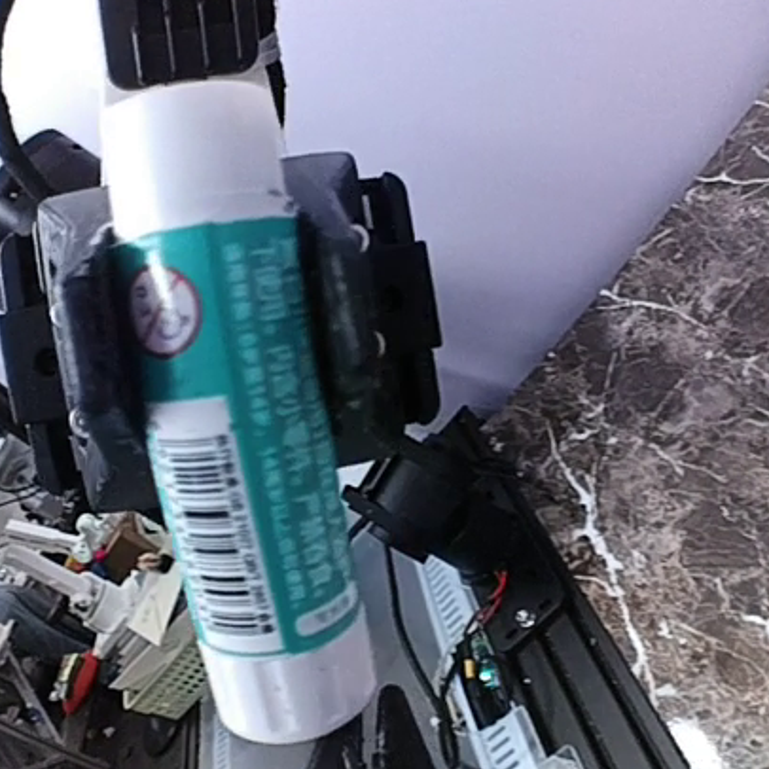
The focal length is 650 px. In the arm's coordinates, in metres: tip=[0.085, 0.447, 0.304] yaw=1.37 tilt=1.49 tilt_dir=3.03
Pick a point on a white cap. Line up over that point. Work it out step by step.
White cap: at (188, 148)
Where the gripper would land: (369, 711)
Error right in the picture: about 0.047 m (as if seen from straight overhead; perspective puts the point's pixel left of the landing spot)
Error up in the picture: about 0.017 m
Picture right, in the arm's axes = (cos(yaw), sin(yaw)) = (cos(1.37), sin(1.37)) = (0.199, 0.980)
Picture up, in the arm's axes = (-sin(yaw), cos(yaw)) = (-0.980, 0.199)
Move = error right * picture right + error up * picture up = 0.047 * (0.199, 0.980) + 0.017 * (-0.980, 0.199) = (-0.007, 0.049) m
Target = tip + move = (0.085, 0.447) + (-0.007, 0.049) = (0.078, 0.496) m
Length of the move = sqrt((-0.007)^2 + 0.049^2) = 0.049 m
Lined up to begin with (within 0.02 m)? 0.049 >= 0.02, so no
